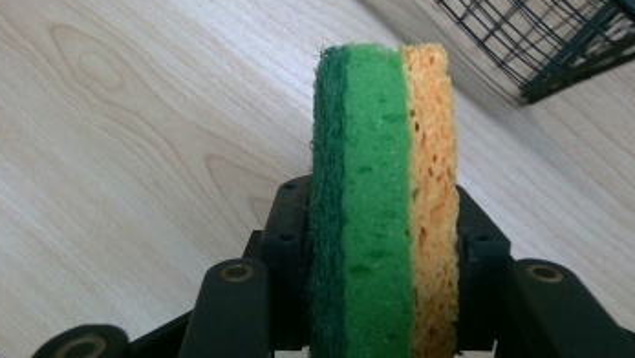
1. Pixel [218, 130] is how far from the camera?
Approximately 7.3 inches.
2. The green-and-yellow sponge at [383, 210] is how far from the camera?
Approximately 2.7 inches.
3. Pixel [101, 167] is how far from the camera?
Approximately 7.4 inches.
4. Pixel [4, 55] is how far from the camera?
Approximately 7.7 inches.
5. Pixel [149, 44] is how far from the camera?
Approximately 7.5 inches.
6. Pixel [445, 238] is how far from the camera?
Approximately 2.8 inches.
